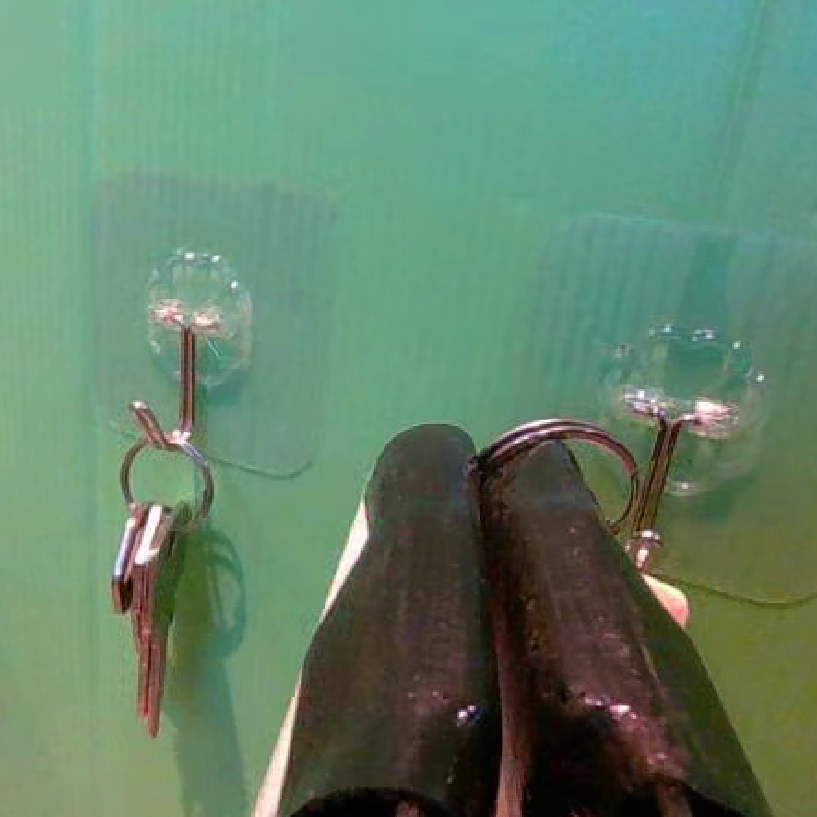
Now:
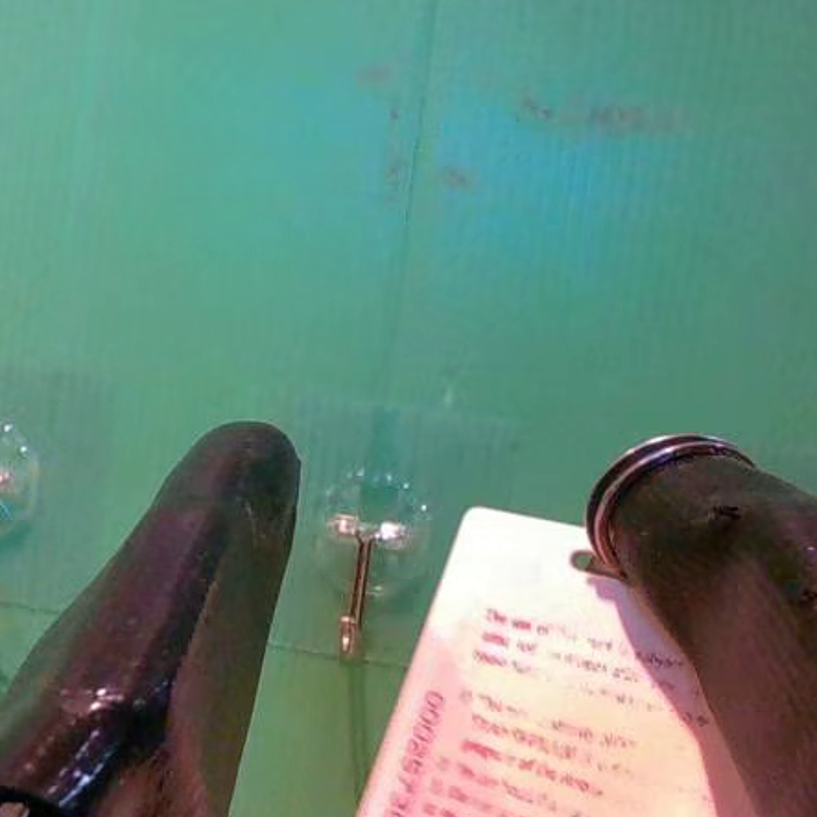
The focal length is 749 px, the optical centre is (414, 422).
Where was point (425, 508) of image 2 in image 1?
[763, 378]
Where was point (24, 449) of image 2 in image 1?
[235, 284]
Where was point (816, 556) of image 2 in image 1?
on the gripper
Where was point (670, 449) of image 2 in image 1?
on the gripper
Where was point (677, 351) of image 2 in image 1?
out of view
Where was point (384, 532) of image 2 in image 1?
[698, 411]
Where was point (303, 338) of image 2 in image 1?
[597, 128]
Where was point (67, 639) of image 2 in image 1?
on the gripper
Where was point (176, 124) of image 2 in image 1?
out of view
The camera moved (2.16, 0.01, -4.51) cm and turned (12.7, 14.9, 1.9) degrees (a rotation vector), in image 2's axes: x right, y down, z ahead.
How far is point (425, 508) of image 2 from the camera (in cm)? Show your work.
Same point in image 1: (763, 378)
Lens distortion: small
Without the rotation = (763, 378) rotated by (-12.7, -14.9, -1.9) degrees = (550, 535)
Parallax in x = 550 - 425 = 125 px
Pixels from centre = 550 - 414 = 136 px
Depth = (focal length * move right - pixels from centre * move ahead) / parallax = (749 * 2.16 - 136 * (-4.51)) / 125 = (1617.84 - (-613.36)) / 125 = 2231.2 / 125 = 17.8 cm
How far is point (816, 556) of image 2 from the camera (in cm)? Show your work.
Same point in image 1: it moves with the camera, so can't triangulate
Depth ≈ 6.6 cm
